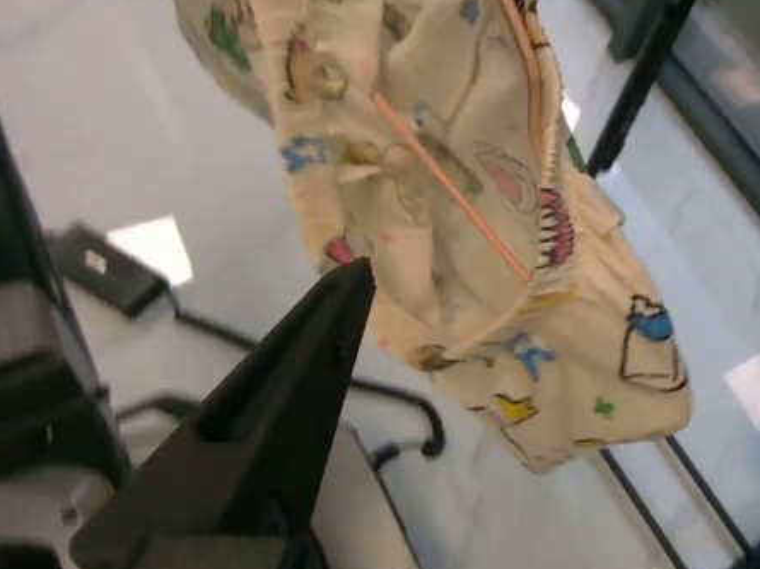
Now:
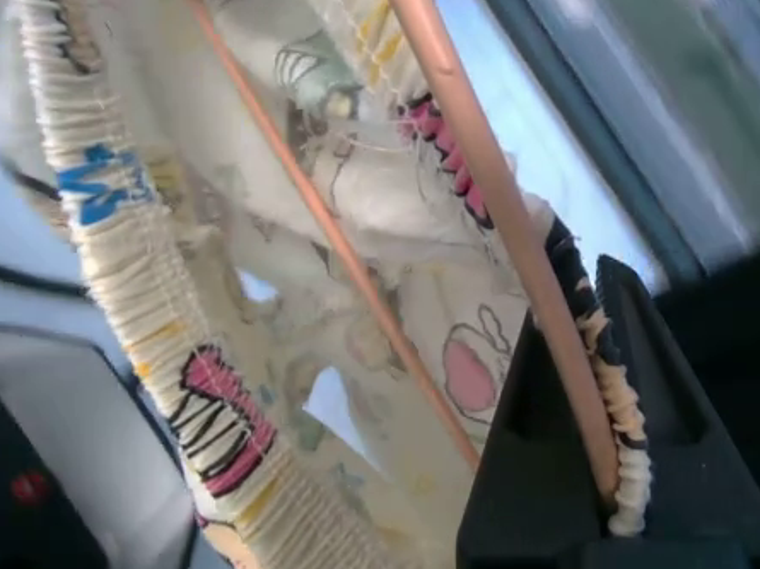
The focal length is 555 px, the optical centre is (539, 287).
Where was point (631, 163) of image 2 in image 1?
out of view
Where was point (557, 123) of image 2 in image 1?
[733, 203]
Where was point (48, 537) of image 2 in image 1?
out of view
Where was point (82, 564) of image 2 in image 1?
out of view
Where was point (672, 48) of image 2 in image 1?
out of view
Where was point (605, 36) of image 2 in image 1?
out of view
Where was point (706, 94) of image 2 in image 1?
out of view
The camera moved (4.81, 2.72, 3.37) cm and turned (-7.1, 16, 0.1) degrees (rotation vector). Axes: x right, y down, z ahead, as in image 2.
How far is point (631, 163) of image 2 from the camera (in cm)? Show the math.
Same point in image 1: out of view, so can't triangulate
Depth ≈ 152.3 cm
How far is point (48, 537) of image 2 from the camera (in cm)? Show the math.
Same point in image 1: out of view, so can't triangulate
Depth ≈ 60.9 cm
